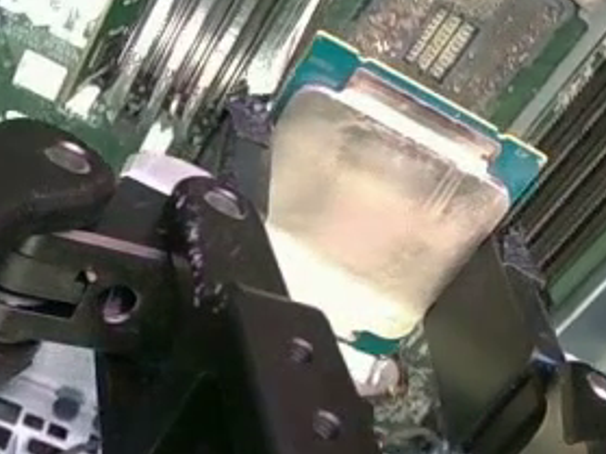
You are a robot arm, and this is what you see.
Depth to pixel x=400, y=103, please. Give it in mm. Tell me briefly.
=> Its depth is about 139 mm.
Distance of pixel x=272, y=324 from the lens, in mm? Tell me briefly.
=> About 88 mm.
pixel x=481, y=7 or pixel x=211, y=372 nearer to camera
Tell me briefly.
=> Pixel x=211, y=372 is in front.
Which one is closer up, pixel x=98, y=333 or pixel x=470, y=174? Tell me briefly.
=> Pixel x=98, y=333.
